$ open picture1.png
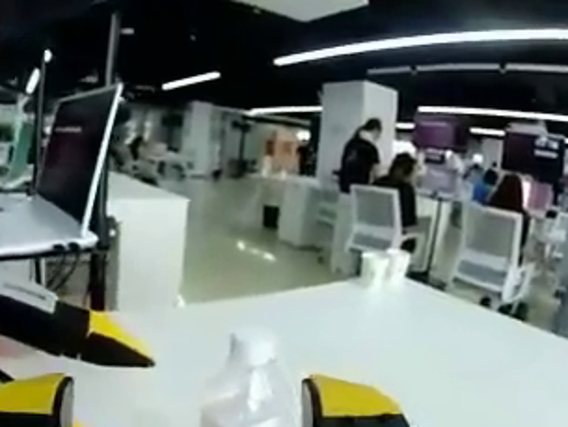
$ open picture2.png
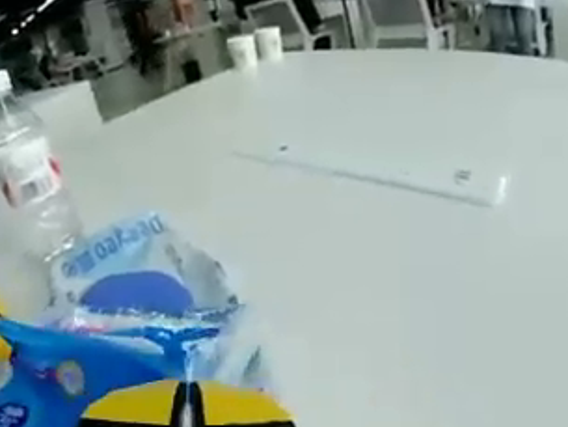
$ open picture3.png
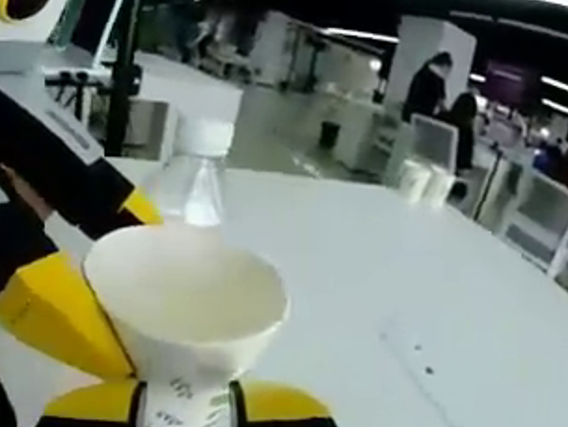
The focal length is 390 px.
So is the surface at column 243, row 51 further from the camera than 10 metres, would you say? No
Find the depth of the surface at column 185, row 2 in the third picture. Approximately 4.75 metres
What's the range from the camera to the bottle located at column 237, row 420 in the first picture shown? Approximately 0.26 metres
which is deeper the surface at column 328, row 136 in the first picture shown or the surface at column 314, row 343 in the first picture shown The surface at column 328, row 136 in the first picture shown
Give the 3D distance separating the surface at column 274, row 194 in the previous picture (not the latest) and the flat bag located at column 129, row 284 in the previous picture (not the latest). Approximately 0.16 metres
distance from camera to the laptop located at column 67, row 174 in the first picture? Approximately 0.62 metres
